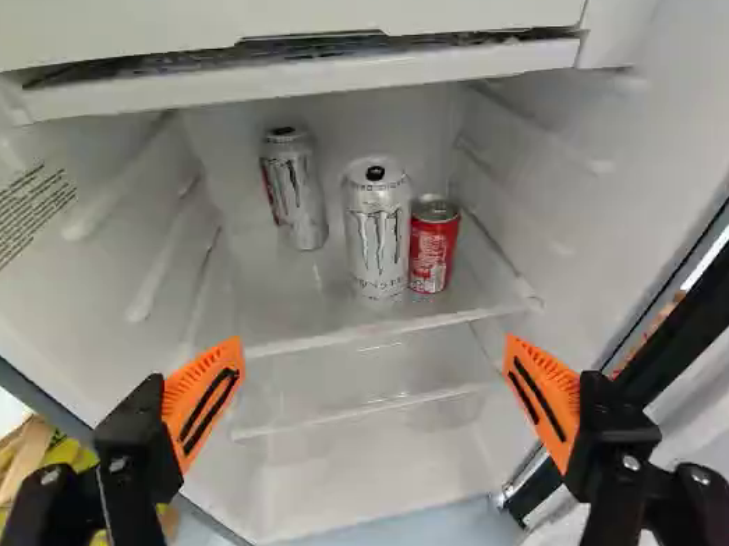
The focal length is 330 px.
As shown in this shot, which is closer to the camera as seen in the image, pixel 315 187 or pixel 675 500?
pixel 675 500

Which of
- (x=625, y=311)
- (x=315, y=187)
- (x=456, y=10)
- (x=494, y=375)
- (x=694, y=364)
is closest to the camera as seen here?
(x=456, y=10)

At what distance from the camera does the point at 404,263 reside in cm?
34.2

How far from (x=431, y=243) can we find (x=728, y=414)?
9.37 inches

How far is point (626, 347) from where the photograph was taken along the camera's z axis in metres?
0.281

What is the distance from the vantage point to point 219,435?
41.3 cm

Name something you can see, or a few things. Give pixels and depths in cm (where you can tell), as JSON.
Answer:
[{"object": "red can", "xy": [434, 247], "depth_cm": 34.4}, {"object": "shelf", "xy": [315, 318]}]

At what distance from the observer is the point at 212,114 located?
42.2 centimetres

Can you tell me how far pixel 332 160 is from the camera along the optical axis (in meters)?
0.490

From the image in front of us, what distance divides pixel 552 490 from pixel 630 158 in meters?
0.410

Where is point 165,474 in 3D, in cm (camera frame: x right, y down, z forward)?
(-7.0, 7.1, 11.8)

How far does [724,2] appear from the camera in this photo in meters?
0.161

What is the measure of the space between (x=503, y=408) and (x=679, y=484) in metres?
0.440

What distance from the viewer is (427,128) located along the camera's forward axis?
49.1cm

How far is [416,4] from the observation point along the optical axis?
0.176 metres

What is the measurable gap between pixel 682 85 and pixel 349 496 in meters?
0.654

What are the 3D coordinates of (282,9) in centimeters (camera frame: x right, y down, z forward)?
(-4.1, -13.4, 16.7)

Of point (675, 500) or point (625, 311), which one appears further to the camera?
point (625, 311)
